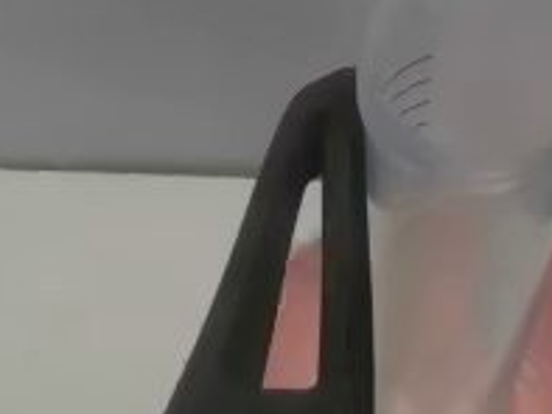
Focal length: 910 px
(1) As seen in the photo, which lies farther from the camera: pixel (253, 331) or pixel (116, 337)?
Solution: pixel (116, 337)
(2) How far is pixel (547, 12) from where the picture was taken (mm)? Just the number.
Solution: 112
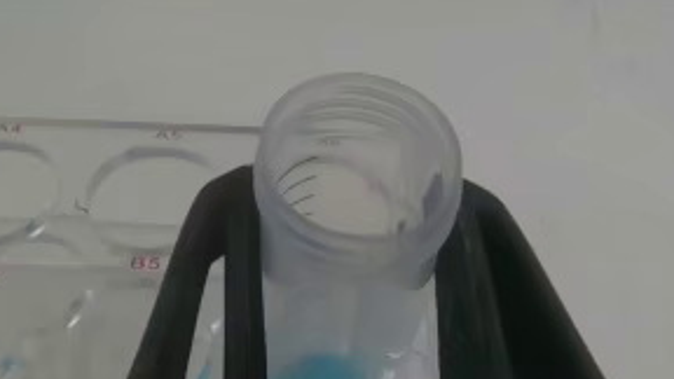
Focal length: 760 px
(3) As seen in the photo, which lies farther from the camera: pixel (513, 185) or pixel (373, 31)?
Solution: pixel (373, 31)
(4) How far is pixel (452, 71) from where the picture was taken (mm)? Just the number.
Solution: 312
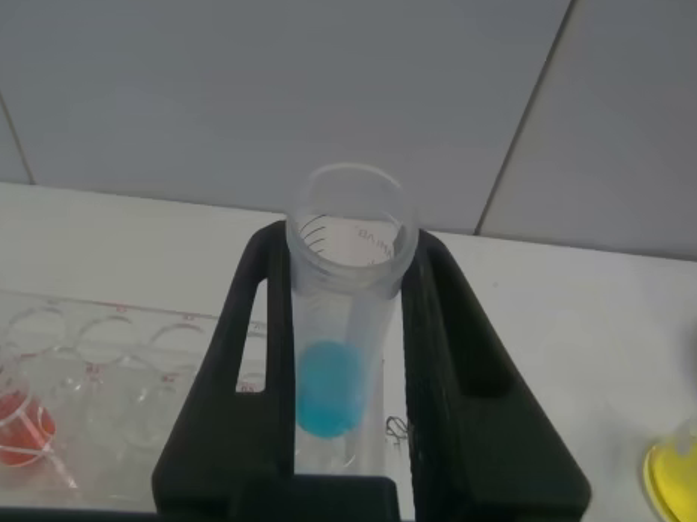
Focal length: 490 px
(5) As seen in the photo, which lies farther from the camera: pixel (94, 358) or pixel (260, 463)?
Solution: pixel (94, 358)
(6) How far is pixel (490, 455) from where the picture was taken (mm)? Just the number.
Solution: 71
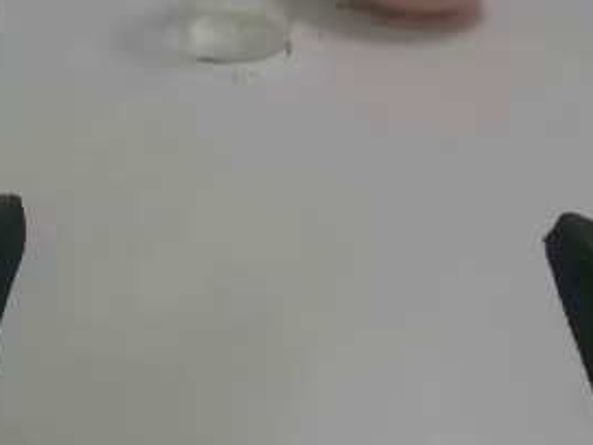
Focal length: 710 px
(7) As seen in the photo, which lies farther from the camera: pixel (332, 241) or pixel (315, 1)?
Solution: pixel (315, 1)
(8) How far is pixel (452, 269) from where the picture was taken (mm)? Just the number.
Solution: 322
